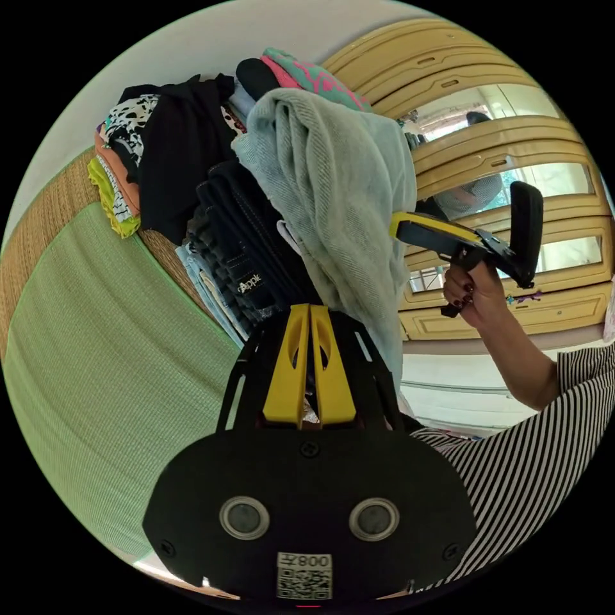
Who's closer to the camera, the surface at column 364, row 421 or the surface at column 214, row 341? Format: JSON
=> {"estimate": "surface at column 364, row 421"}
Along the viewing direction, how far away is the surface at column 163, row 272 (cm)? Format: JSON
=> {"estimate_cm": 32.0}
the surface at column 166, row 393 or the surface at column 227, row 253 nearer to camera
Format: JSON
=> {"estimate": "surface at column 227, row 253"}
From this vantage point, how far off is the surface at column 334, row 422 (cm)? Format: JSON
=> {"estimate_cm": 6.1}
